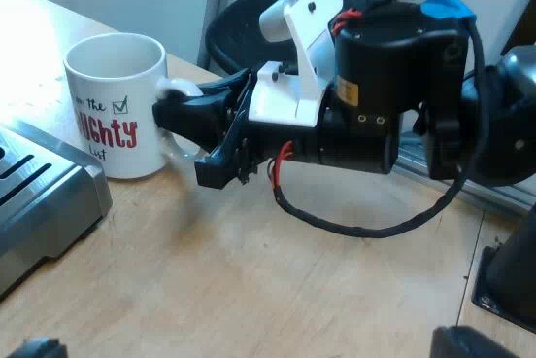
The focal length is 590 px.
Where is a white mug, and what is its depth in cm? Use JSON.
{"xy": [114, 104], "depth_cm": 44.9}
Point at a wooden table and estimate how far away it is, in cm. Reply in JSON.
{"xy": [254, 308], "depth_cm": 45.0}
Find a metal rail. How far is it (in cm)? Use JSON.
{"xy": [474, 194], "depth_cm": 59.1}
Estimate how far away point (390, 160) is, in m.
0.400
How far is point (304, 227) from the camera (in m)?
0.526
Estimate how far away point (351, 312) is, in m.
0.466
